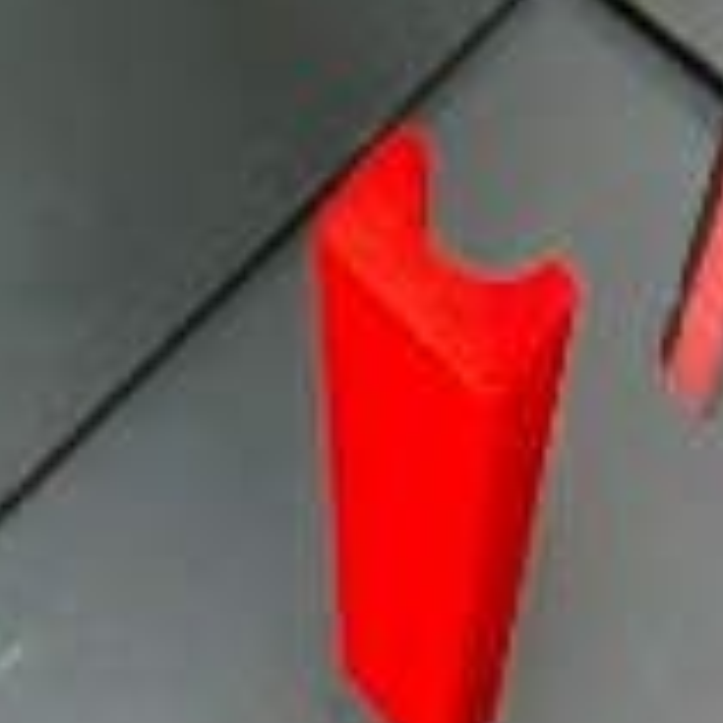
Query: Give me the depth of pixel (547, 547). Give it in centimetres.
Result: 31.6 centimetres.
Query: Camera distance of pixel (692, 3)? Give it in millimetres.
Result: 383 millimetres.
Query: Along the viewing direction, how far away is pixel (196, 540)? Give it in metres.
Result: 0.318 metres.
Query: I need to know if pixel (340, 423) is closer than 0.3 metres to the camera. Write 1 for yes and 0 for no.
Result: 1
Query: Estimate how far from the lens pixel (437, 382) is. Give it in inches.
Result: 6.8 inches.
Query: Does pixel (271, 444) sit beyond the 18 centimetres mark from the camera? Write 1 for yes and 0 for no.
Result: 1
